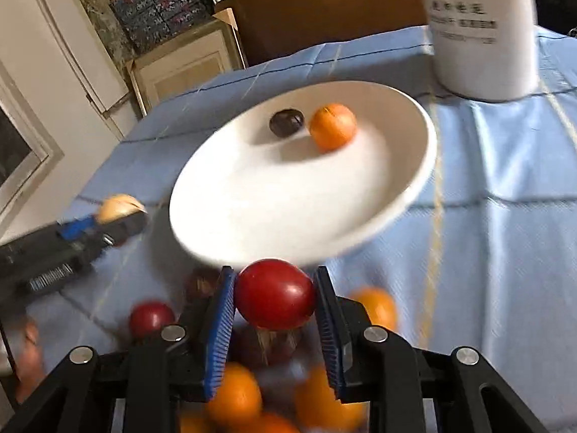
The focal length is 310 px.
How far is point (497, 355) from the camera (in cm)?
12.8
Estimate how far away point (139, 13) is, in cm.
126.4
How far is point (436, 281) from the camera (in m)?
0.180
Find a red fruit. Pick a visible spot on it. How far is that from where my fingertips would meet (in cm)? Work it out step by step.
Where the fingertips would meet: at (278, 282), depth ≈ 12.9 cm
Red fruit: at (274, 293), depth ≈ 11.0 cm
Ahead = object depth - fingertip depth = 11.0 - 12.9 = -1.9 cm
Right of the fingertips ≈ -0.1 cm
Down from the fingertips ≈ -0.1 cm
Straight-line distance = √(ahead² + right² + down²) = √((-1.9)² + (-0.1)² + (-0.1)²) = 1.9 cm
